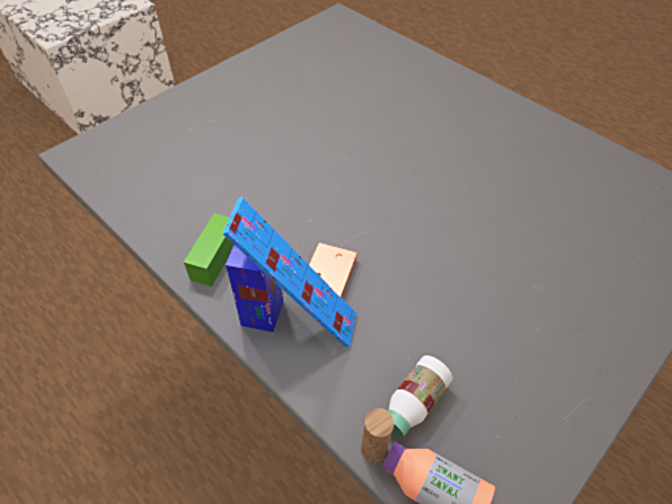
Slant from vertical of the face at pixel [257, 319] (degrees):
0°
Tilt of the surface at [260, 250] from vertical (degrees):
35°
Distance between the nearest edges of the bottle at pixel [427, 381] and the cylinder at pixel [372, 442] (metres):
0.01 m
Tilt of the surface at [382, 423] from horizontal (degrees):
0°
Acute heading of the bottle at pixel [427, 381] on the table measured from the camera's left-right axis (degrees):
51°
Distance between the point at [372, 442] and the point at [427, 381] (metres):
0.10 m
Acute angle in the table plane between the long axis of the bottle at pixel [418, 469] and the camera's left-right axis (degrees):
30°
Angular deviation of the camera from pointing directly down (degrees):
38°
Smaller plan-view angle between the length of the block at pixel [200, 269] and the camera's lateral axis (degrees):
72°
